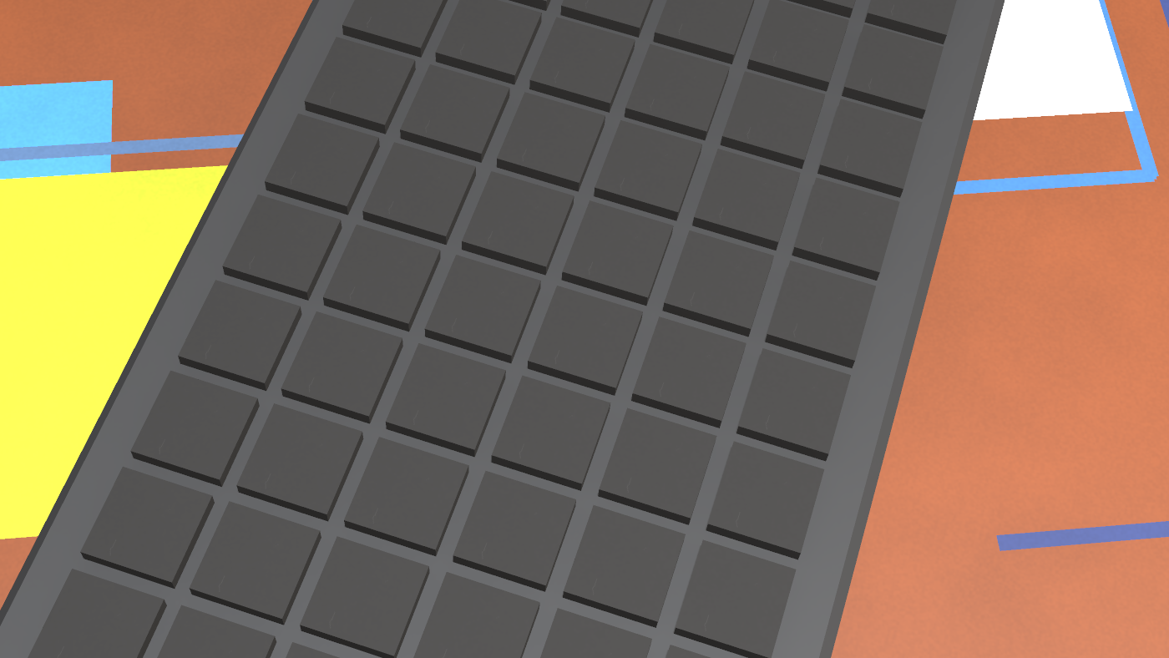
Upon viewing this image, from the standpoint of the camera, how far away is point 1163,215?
350 millimetres

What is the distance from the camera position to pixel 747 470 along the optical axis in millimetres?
300

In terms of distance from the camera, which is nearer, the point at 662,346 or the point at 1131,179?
the point at 662,346

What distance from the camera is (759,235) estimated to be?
32.2 cm

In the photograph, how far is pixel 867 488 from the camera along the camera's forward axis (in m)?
0.303

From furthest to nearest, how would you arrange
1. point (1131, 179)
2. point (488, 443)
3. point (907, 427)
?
point (1131, 179)
point (907, 427)
point (488, 443)

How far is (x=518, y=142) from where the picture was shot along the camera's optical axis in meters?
0.330

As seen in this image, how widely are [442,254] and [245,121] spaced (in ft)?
0.188

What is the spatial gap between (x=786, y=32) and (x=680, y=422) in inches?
3.40

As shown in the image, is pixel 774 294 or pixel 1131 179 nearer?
pixel 774 294

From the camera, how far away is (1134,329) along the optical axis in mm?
337

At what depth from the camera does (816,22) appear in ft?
1.137

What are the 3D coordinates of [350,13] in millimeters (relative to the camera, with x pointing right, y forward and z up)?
(-45, 342, 61)

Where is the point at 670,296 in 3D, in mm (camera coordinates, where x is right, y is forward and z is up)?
(15, 315, 6)

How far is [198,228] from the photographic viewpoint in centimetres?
32.2

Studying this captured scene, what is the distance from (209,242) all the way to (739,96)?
103 millimetres

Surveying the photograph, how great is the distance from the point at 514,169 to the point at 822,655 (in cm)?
10.6

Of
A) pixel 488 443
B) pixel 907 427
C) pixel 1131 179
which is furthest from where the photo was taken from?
pixel 1131 179

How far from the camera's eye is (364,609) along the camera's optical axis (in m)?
0.285

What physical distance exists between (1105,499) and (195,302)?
0.166 meters

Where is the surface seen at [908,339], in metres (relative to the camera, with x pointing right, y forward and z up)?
(0.058, 0.318, -0.002)

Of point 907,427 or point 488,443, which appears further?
point 907,427

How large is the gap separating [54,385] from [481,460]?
0.081 meters
